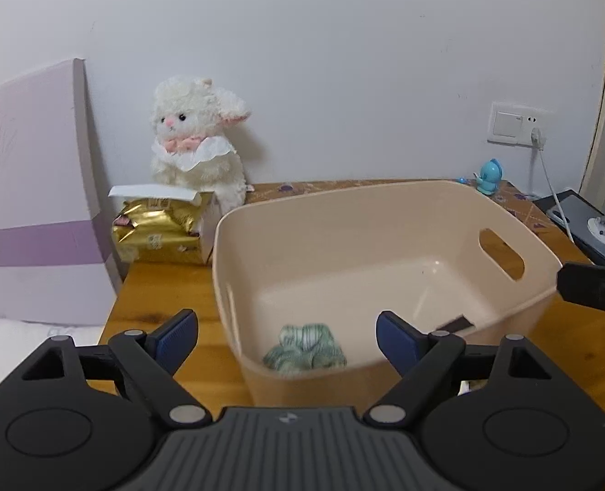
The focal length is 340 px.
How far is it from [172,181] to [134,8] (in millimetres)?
319

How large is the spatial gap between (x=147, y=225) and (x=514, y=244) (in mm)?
453

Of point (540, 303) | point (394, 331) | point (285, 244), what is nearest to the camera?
point (394, 331)

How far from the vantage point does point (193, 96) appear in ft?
1.463

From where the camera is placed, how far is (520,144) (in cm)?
63.6

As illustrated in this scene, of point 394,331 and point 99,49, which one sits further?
point 99,49

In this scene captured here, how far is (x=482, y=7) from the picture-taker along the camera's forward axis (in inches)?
18.15

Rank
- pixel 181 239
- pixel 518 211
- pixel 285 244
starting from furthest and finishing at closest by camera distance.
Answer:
pixel 518 211 → pixel 181 239 → pixel 285 244

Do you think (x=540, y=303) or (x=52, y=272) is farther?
(x=52, y=272)

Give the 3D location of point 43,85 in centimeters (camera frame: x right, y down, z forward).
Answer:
(-45.7, -28.1, 42.2)

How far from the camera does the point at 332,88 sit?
0.550 m

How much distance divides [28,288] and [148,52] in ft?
1.864

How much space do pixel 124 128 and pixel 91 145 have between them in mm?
84

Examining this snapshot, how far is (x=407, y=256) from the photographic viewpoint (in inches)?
16.76

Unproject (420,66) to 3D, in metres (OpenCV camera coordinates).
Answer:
(0.219, -0.323, 0.534)

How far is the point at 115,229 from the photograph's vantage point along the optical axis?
418mm

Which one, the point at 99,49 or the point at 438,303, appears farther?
the point at 99,49

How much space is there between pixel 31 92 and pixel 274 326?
58.4cm

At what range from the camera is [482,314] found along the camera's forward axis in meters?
0.354

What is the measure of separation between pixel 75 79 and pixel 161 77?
0.527ft

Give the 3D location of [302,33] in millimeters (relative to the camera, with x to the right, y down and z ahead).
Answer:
(3, -351, 487)

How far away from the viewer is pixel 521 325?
9.35 inches

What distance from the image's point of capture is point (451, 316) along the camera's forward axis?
363 mm
